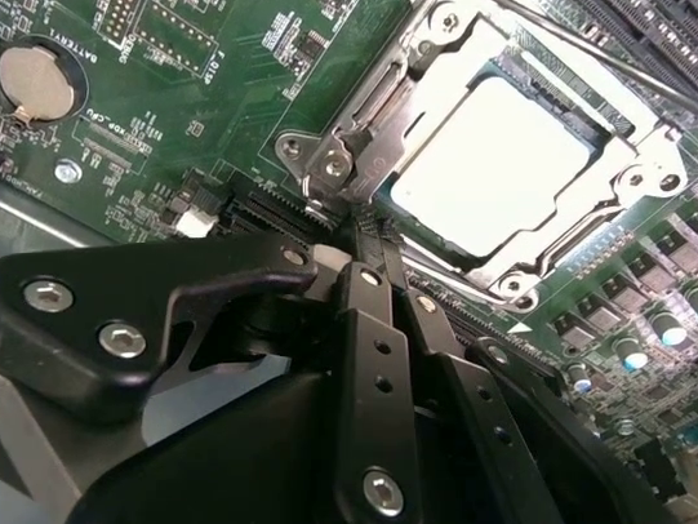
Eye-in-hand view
[request] Find the distance between the cpu near x=498, y=169 and the camera. Use millimeters. Leave out the unit.
[reply] 141
[request] Which of the spot at x=471, y=365 and the cover near x=372, y=120 is at the greater distance from the camera?
[reply] cover near x=372, y=120
[request] For this photo, is the spot at x=293, y=489 or the spot at x=169, y=118 closer to the camera?
[reply] spot at x=293, y=489
[request] Give the depth of the spot at x=181, y=476 relative to the camera. Use millimeters. Leave out the unit.
[reply] 60
[request] Please report the distance between the lens and the spot at x=652, y=456. Use millimeters. Leave out the unit.
[reply] 215
[request] I need to know which of the spot at x=12, y=383 and the spot at x=80, y=66 is farther from the camera.
[reply] spot at x=80, y=66
[request] need distance the spot at x=293, y=489 to the cover near x=372, y=120
Use millimeters. Leave out the unit.
[reply] 99
